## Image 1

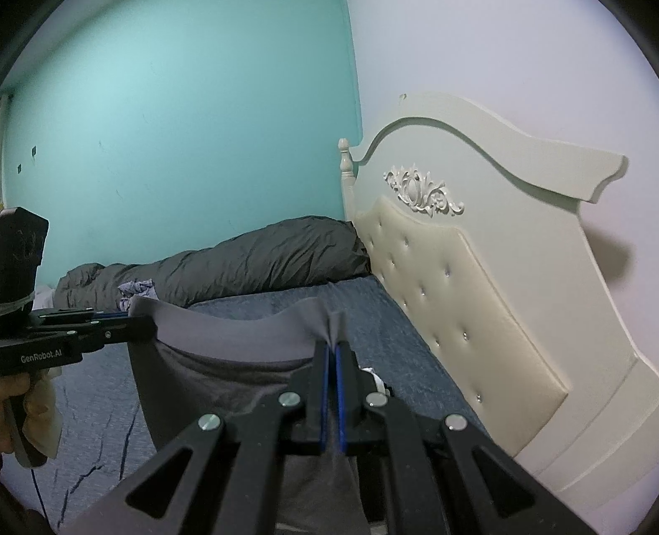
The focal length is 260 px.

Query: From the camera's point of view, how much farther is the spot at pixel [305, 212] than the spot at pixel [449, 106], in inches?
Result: 36.8in.
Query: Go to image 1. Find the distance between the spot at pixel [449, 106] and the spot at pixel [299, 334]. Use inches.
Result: 17.3in.
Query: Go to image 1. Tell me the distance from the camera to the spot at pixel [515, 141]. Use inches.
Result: 9.4in.
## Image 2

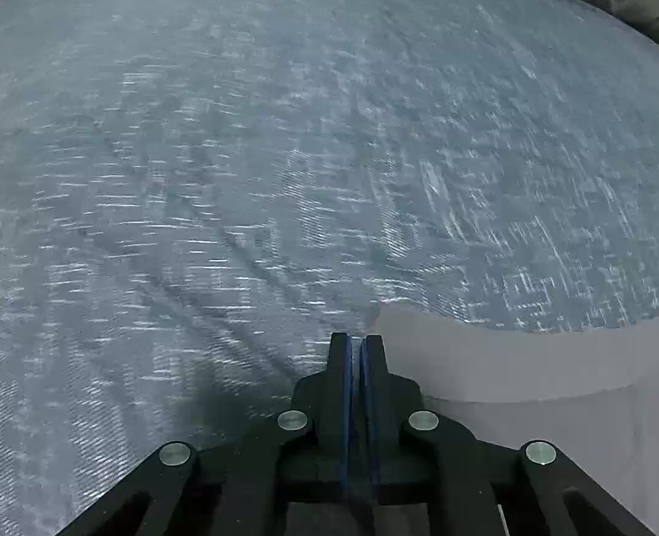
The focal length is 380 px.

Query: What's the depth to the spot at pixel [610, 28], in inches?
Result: 17.7in.
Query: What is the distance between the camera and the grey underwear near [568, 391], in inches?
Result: 5.1in.
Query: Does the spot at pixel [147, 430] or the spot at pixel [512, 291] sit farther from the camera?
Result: The spot at pixel [512, 291].
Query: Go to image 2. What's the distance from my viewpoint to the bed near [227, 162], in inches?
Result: 6.5in.
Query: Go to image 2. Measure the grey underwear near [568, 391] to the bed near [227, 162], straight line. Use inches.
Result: 7.0in.
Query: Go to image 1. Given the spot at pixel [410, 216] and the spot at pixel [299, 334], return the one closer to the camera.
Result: The spot at pixel [299, 334].
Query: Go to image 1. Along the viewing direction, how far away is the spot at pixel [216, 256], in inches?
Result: 40.5in.
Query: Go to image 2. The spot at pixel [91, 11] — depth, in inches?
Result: 9.5in.
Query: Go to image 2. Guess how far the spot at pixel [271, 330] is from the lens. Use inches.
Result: 5.1in.
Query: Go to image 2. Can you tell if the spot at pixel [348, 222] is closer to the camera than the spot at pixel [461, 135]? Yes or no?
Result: Yes.
